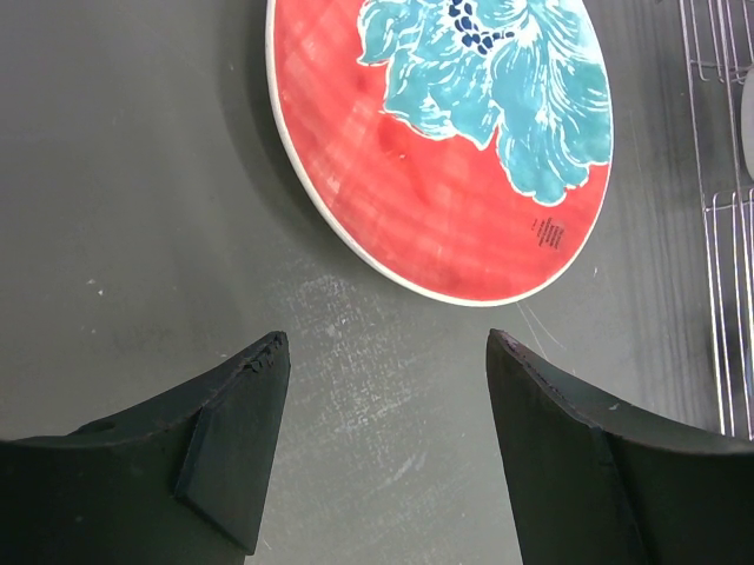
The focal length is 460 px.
Which way is the blue flower, left or right of the gripper jaws? Return JSON. Answer: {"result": "right"}
Give the along-axis distance from the fingertip plane to the blue flower. Answer in centimeters. Return JSON. Answer: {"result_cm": 17.5}
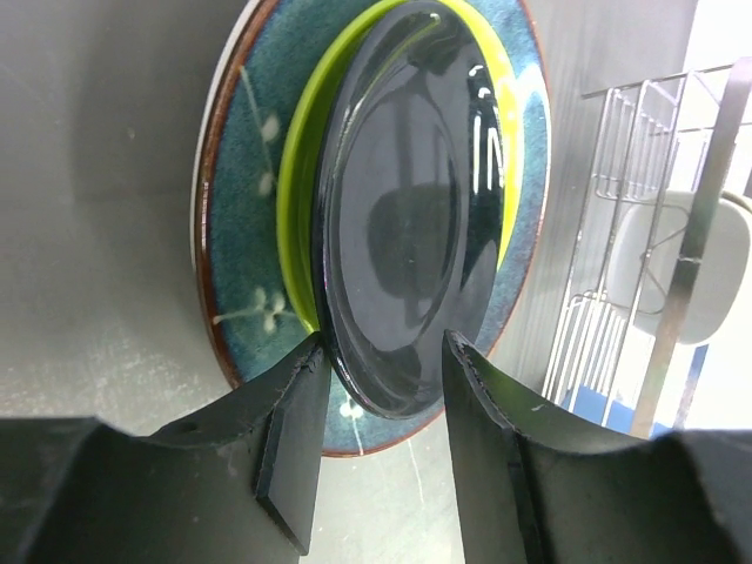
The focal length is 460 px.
Which way is the teal plate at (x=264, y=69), left or right of the gripper jaws? Return JSON. Answer: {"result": "left"}
Give the along-axis distance from the fingertip plane to the teal plate. Answer in centimeters. Return JSON. Answer: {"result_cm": 4.2}
